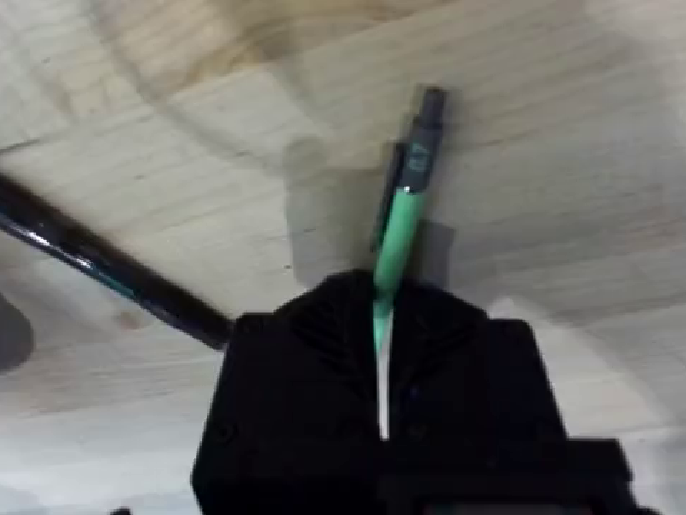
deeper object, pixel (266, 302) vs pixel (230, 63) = Pixel (266, 302).
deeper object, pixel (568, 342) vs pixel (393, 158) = Pixel (568, 342).
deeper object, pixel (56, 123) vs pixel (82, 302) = Pixel (82, 302).
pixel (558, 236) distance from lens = 7.2 inches.
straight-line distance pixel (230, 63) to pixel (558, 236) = 4.9 inches.
